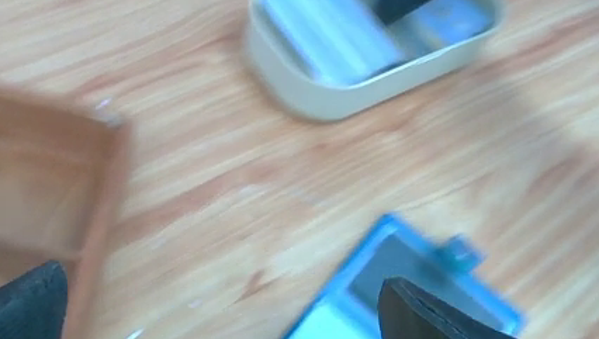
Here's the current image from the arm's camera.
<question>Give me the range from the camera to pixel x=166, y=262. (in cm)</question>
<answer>Around 33.2 cm.</answer>
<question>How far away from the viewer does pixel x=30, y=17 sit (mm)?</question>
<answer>Roughly 395 mm.</answer>
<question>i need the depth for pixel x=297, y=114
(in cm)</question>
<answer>Depth: 40.9 cm.</answer>
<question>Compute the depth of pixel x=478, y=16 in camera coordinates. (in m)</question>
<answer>I'd estimate 0.470 m.</answer>
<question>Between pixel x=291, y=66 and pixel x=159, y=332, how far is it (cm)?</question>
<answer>I'd say 17.7 cm.</answer>
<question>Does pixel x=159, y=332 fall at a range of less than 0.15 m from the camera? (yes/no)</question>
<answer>No</answer>
